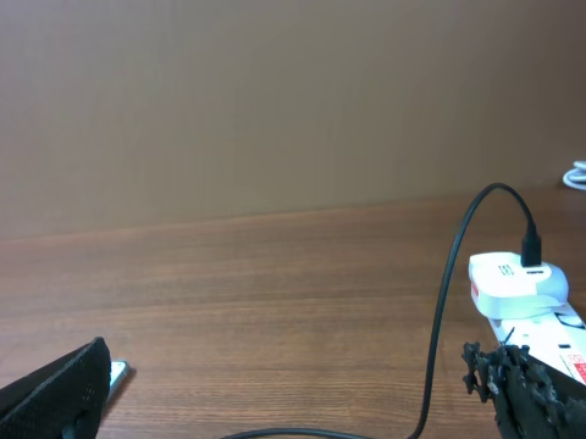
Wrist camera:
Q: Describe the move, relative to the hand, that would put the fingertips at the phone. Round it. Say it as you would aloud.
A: Sixteen centimetres left; twenty centimetres down; nineteen centimetres forward.
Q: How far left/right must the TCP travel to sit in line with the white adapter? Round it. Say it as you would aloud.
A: Seventeen centimetres right.
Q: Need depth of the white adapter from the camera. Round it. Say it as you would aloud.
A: Thirty-one centimetres.
